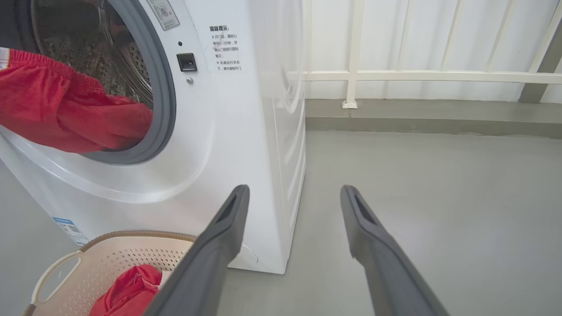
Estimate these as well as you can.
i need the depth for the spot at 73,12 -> 53.9 centimeters
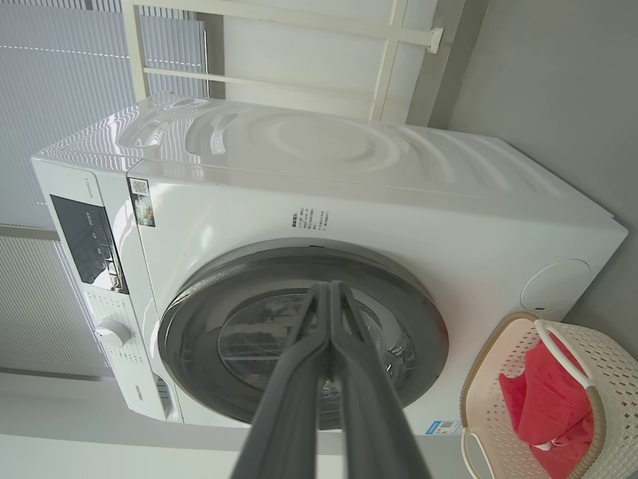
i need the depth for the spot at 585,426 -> 39.1 centimeters
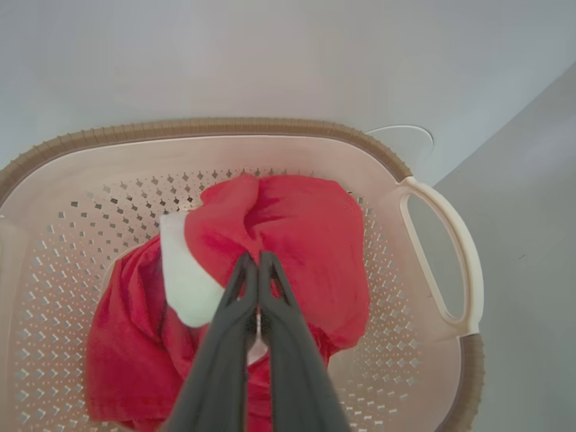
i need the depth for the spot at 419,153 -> 33.0 centimeters
